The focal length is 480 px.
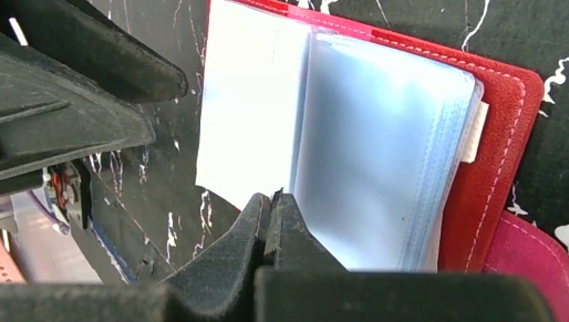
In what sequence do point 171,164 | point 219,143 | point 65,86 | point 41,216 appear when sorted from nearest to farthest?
point 65,86 < point 219,143 < point 171,164 < point 41,216

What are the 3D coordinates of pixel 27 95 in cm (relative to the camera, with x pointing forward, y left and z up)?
(19.1, 10.2, 2.6)

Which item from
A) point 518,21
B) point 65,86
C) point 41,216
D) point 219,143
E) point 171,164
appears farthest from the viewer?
point 41,216

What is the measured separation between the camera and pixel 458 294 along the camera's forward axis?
0.033 m

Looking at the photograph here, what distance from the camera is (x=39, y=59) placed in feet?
0.608

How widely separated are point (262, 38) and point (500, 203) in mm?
112

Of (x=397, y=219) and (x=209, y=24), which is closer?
(x=397, y=219)

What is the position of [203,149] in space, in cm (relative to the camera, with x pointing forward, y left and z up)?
(24.4, 4.1, 0.6)

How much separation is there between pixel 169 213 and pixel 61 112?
0.454ft

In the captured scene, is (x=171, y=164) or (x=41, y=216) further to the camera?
(x=41, y=216)

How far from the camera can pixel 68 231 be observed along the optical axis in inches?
21.45

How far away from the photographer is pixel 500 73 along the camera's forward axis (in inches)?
5.12

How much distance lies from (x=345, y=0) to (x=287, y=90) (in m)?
0.042

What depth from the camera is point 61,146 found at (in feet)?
0.668

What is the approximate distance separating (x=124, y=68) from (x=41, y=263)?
580 mm

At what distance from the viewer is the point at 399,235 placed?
0.512ft

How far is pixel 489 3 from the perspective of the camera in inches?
5.11

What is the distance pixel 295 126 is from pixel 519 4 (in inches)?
3.50

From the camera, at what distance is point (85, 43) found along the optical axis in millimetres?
226

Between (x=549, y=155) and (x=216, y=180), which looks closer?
(x=549, y=155)

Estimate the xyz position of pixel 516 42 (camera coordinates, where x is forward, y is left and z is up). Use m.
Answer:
(0.127, -0.063, 0.032)

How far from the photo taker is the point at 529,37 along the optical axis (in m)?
0.124
